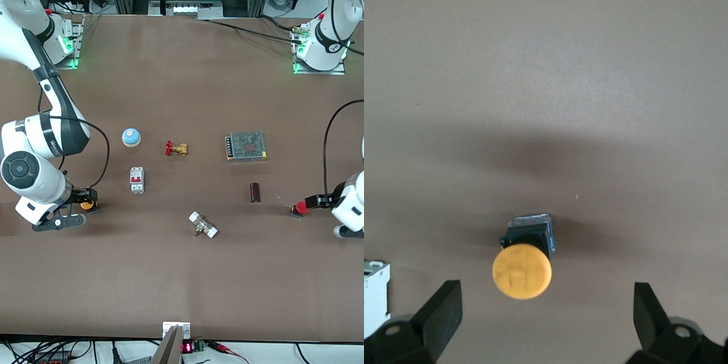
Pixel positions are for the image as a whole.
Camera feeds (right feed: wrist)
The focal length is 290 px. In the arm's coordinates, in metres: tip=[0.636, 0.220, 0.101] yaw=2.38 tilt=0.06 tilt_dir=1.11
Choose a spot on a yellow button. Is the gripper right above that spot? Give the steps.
Yellow button: at (521, 270)
Going straight down, the gripper lands at: (552, 265)
Gap right in the picture ≈ -0.018 m
Gap up in the picture ≈ -0.001 m
Picture right, in the arm's axes = (cos(yaw), sin(yaw)) = (cos(2.38), sin(2.38)) = (-0.724, 0.690)
Picture up, in the arm's axes = (-sin(yaw), cos(yaw)) = (-0.690, -0.724)
Move = gap right * picture right + gap up * picture up = -0.018 * (-0.724, 0.690) + (-0.001) * (-0.690, -0.724) = (0.014, -0.012) m
Target = tip + move = (0.636, 0.220) + (0.014, -0.012) = (0.650, 0.208) m
Distance to move = sqrt(0.014^2 + (-0.012)^2) = 0.018 m
Lined up (within 0.02 m)? 0.018 < 0.02, so yes
